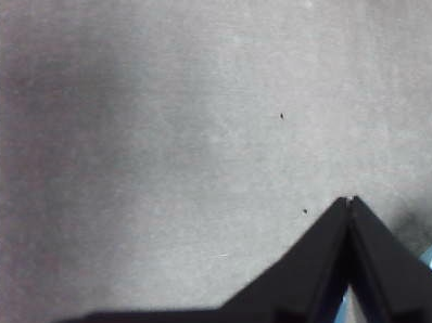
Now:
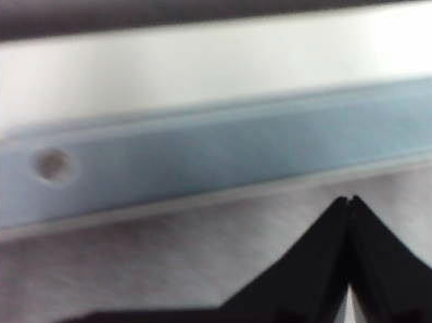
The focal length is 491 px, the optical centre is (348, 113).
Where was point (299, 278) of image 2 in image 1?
on the gripper
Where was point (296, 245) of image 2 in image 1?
on the gripper
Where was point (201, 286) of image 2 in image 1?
[149, 204]
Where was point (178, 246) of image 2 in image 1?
[139, 183]
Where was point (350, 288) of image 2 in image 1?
on the gripper
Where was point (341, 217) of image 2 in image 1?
on the gripper
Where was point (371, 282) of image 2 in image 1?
on the gripper
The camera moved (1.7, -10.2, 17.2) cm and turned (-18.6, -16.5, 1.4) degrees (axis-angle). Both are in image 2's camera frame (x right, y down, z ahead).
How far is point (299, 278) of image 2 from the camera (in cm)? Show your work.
Match in image 1: it moves with the camera, so can't triangulate
Estimated depth ≈ 8.8 cm
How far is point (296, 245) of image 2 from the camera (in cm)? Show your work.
Match in image 1: it moves with the camera, so can't triangulate
Estimated depth ≈ 10.2 cm
